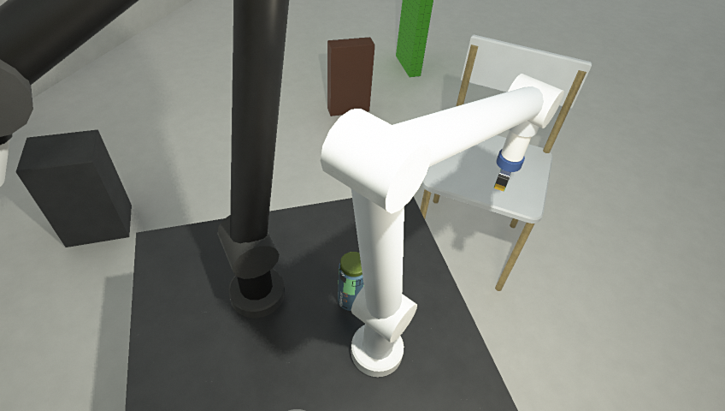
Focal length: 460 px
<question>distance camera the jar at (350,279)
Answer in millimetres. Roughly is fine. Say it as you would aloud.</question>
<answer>nine hundred sixty millimetres</answer>
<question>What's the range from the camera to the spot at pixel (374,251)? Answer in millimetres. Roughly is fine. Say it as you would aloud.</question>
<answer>six hundred nineteen millimetres</answer>
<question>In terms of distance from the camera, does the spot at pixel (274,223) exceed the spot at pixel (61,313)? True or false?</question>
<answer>false</answer>
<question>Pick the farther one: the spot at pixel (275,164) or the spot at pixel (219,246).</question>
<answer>the spot at pixel (275,164)</answer>
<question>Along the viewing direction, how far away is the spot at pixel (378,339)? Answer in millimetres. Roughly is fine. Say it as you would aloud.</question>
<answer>eight hundred eighty-one millimetres</answer>
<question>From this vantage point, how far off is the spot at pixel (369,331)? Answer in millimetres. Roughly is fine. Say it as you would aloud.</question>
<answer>eight hundred eighty-one millimetres</answer>
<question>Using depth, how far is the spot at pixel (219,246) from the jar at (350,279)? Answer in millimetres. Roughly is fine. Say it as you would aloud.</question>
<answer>three hundred ninety-two millimetres</answer>
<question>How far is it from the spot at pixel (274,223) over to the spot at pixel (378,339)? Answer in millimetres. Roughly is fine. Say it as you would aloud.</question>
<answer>four hundred seventy-seven millimetres</answer>
